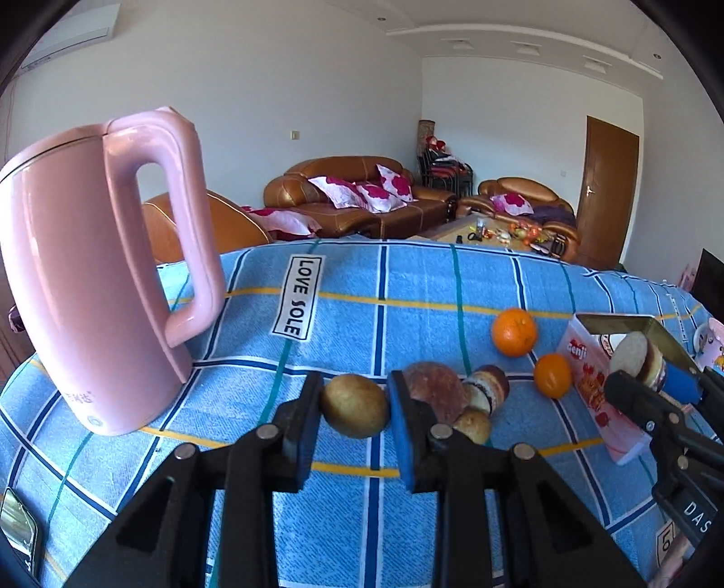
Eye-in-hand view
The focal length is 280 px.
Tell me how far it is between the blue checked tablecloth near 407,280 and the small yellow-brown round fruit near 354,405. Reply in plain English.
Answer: A straight line from the blue checked tablecloth near 407,280 to the small yellow-brown round fruit near 354,405 would be 19.1 cm long.
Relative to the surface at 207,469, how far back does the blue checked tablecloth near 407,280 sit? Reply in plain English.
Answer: The range offset of the blue checked tablecloth near 407,280 beyond the surface at 207,469 is 20.7 cm.
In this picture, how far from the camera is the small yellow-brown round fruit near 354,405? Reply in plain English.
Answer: The camera sees the small yellow-brown round fruit near 354,405 at a depth of 9.9 cm.
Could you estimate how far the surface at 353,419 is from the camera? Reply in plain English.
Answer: In camera coordinates, the surface at 353,419 has a depth of 9.8 cm.
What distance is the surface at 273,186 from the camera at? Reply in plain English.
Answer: From the lens, the surface at 273,186 is about 216.0 cm away.
